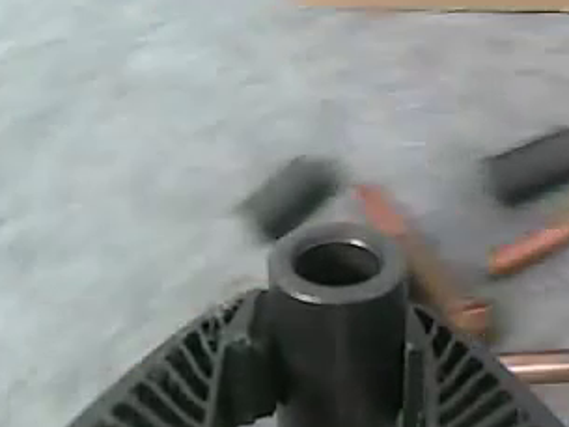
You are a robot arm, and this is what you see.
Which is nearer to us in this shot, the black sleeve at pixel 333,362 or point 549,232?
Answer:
Should be the black sleeve at pixel 333,362.
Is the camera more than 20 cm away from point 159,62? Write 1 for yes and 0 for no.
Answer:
1
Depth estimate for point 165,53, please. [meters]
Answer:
It's about 0.378 m away.
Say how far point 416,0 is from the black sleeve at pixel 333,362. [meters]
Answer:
About 0.242 m.
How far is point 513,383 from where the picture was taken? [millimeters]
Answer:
Looks like 108 mm.
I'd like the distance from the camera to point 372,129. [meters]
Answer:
Approximately 0.321 m.
